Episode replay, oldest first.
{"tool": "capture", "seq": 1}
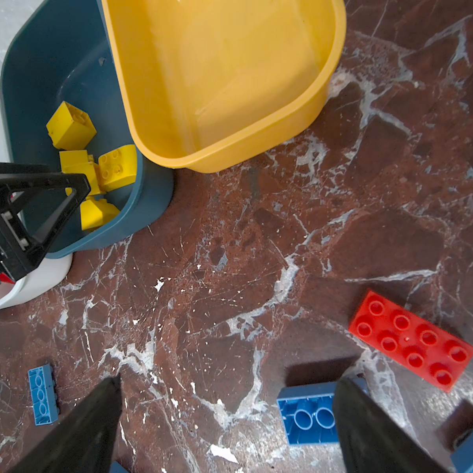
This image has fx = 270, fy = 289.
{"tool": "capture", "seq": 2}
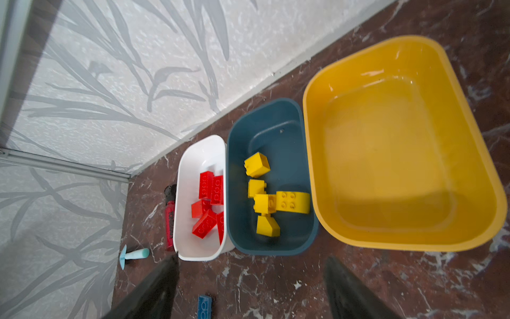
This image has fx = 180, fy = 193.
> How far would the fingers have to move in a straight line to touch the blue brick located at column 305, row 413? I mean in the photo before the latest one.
142 millimeters.
